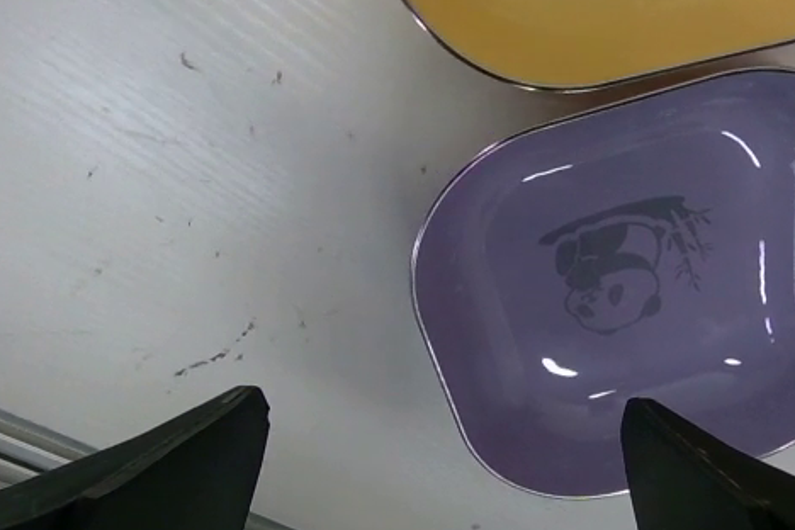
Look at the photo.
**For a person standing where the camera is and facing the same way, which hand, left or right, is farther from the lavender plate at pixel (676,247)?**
Left.

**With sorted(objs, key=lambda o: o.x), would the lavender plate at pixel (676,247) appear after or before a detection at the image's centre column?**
After.

